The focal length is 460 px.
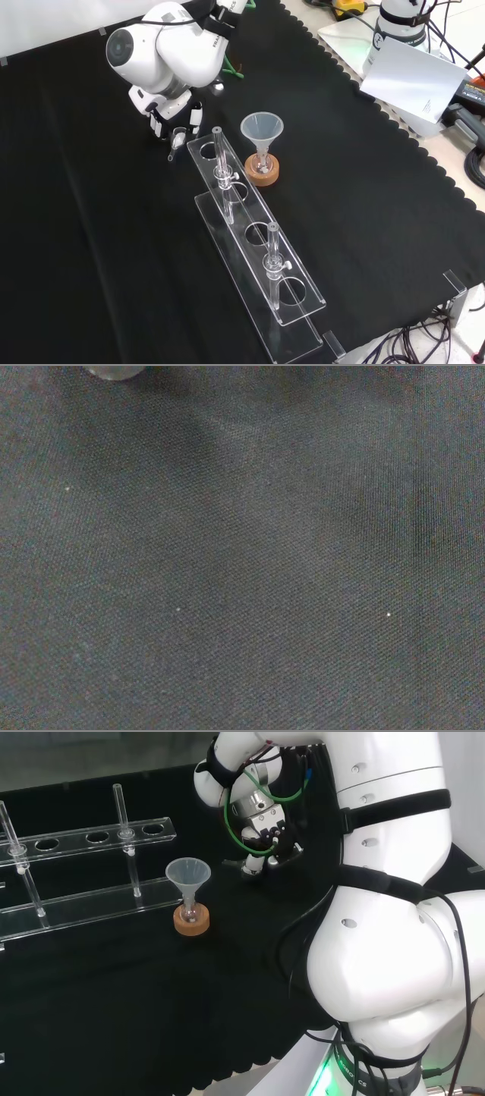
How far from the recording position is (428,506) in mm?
131

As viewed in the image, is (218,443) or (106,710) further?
(218,443)

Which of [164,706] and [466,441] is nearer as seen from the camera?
[164,706]

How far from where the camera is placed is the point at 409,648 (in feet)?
0.381

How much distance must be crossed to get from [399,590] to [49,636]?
85 mm

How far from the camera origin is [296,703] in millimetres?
105

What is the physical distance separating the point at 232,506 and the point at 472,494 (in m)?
0.072

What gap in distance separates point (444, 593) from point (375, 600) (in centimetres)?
2.0

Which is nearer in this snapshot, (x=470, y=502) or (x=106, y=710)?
(x=106, y=710)

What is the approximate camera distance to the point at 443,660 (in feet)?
0.384

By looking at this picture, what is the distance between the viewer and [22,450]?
0.360ft

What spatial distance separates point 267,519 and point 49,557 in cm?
5.2

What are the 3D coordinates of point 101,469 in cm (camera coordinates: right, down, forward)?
(-3.5, -1.9, 11.3)

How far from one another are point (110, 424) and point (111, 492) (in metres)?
0.019

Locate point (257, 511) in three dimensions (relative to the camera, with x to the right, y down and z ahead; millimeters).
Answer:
(3, -10, 119)

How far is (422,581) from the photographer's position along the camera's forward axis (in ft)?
0.404

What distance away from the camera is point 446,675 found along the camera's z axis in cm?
11.6

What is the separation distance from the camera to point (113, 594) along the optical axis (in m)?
0.104

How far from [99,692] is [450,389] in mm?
134

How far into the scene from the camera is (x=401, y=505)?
12.9cm

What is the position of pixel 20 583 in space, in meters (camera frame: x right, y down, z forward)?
(-0.048, 0.008, 0.100)
